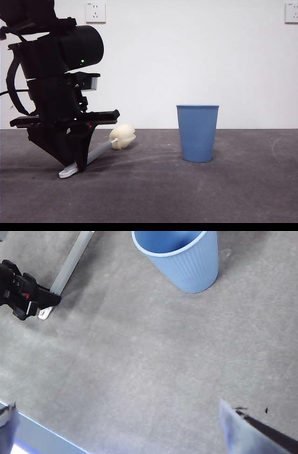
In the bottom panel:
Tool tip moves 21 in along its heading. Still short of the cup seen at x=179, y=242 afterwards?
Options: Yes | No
No
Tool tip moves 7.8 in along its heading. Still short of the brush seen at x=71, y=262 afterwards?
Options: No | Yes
Yes
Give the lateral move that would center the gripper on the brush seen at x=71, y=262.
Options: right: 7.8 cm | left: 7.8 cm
left: 7.8 cm
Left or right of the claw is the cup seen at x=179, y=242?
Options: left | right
right
